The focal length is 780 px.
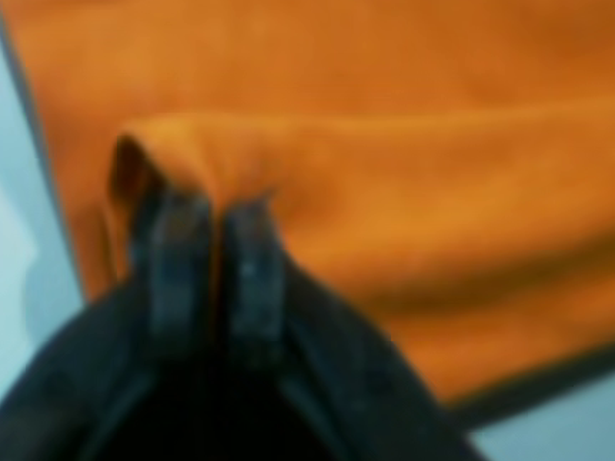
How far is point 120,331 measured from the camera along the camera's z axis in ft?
0.287

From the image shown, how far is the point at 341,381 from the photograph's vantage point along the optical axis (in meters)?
0.081

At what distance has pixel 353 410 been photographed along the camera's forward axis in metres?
0.077

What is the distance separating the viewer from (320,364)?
8.3 cm

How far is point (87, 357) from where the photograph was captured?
0.274 ft

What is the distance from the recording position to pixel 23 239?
145mm

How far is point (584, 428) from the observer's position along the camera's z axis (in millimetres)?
171

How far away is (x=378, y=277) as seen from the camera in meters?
0.145
